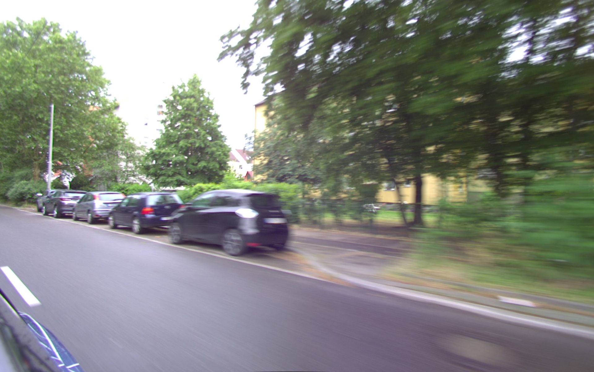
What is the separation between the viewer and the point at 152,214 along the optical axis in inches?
417

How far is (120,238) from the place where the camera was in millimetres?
9856

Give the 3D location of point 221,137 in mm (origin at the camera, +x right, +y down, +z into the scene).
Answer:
(-7463, -4884, 32528)

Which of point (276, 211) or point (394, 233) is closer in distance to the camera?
point (276, 211)

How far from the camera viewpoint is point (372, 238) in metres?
11.4

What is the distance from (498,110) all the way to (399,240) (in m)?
4.96

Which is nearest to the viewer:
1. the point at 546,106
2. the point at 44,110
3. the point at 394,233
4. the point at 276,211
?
the point at 276,211

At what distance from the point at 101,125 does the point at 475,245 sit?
32.0 meters

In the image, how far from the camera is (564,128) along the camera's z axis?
915 cm

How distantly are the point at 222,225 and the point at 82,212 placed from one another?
11.4 metres

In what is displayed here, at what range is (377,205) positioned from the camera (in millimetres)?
11908

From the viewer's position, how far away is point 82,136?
35426 millimetres

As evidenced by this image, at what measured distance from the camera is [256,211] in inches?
278

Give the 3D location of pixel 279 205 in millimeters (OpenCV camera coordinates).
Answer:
(-322, 482, 7477)

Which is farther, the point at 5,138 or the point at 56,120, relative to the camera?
the point at 5,138

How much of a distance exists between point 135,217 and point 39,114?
97.8 ft

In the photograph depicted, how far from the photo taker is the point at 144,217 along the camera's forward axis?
1042cm

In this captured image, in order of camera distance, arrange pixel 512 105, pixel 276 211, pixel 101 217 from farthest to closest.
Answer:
pixel 101 217 > pixel 512 105 > pixel 276 211

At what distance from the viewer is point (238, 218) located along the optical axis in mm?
6951

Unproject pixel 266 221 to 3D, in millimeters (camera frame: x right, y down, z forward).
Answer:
(-586, 806, 7063)

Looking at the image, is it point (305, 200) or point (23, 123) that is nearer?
point (305, 200)

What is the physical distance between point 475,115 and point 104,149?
37073 millimetres

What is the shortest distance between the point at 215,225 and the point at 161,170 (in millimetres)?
26305
